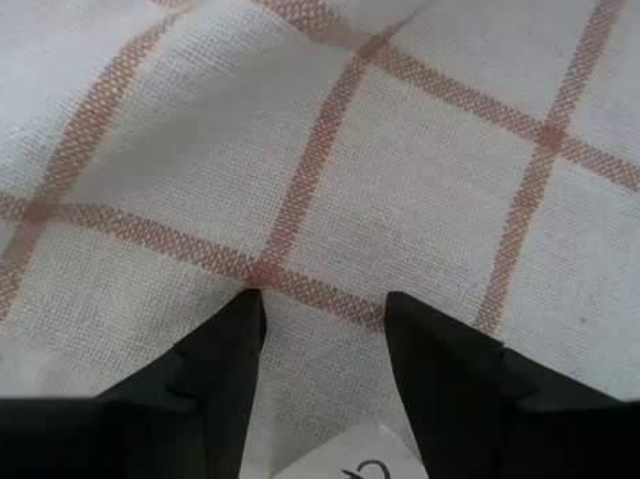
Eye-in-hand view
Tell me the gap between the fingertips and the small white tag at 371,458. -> 36 mm
